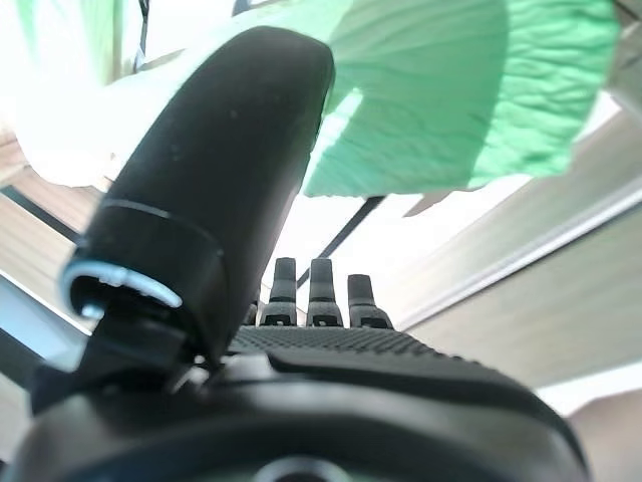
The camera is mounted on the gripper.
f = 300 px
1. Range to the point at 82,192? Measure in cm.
33.4
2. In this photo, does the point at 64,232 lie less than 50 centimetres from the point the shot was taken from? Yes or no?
yes
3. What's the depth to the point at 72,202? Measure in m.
0.327
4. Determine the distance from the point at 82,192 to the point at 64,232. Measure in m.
0.050
